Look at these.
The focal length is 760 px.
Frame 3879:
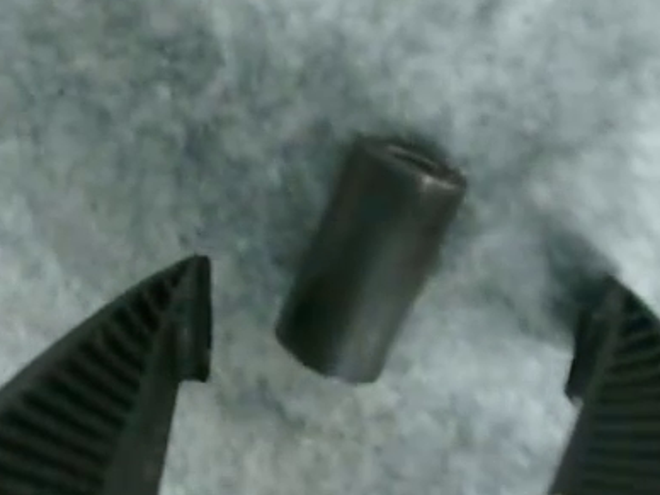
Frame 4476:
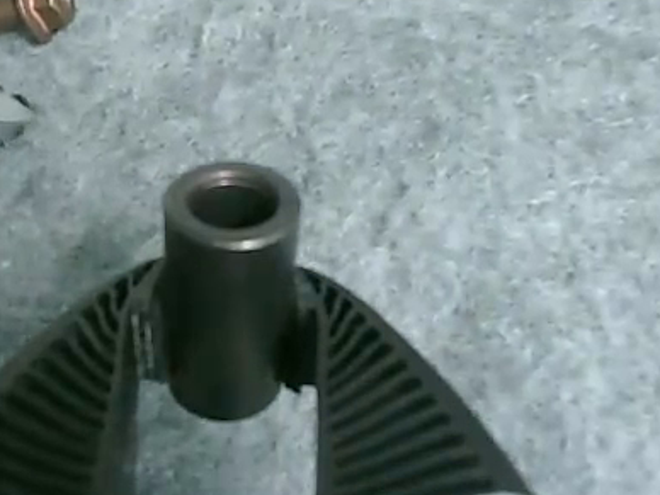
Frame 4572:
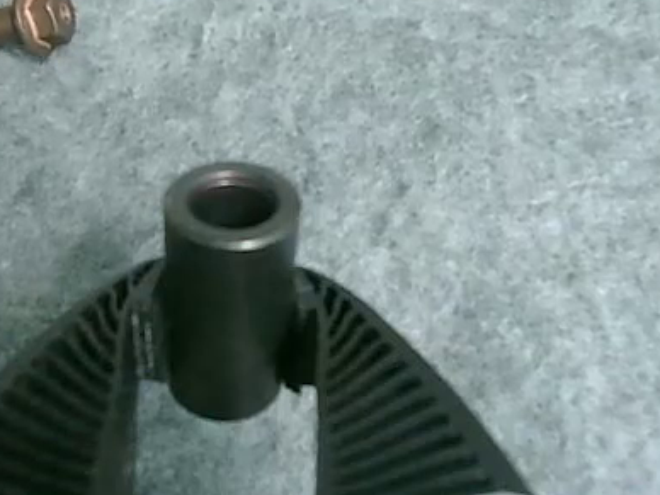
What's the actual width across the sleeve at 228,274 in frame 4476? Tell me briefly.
About 2.1 cm.
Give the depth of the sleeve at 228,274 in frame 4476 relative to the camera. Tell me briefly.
10.4 cm, roughly.
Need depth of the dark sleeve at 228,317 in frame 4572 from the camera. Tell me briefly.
Close to 10.9 cm.
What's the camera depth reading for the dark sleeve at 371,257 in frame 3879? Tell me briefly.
I'd say 10.9 cm.
